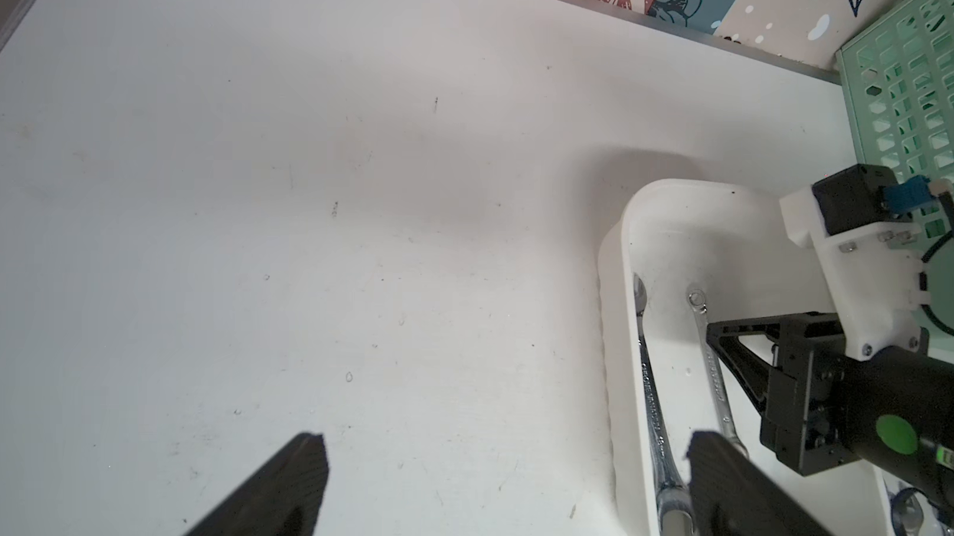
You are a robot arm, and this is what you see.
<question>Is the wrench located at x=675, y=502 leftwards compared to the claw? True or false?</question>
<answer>False</answer>
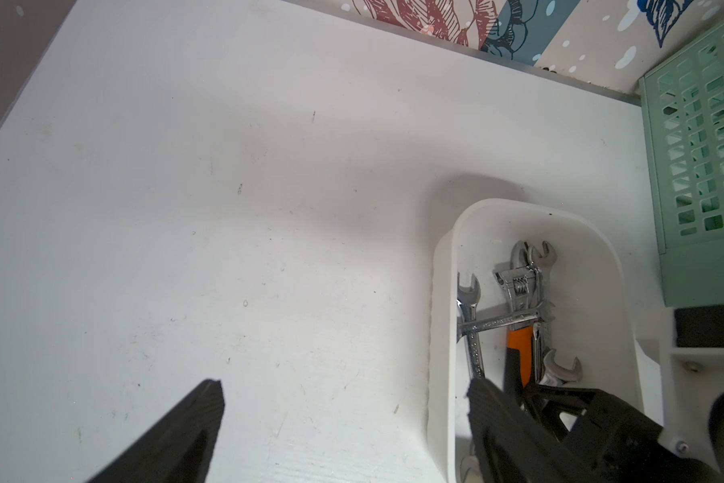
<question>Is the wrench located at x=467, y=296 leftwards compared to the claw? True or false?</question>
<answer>False</answer>
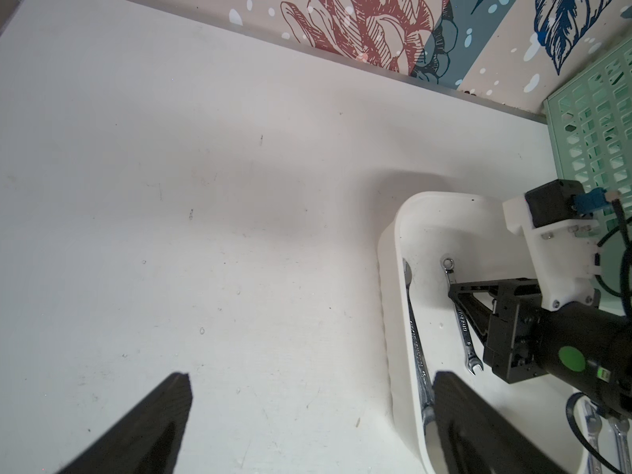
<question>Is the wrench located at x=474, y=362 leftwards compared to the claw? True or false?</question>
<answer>False</answer>
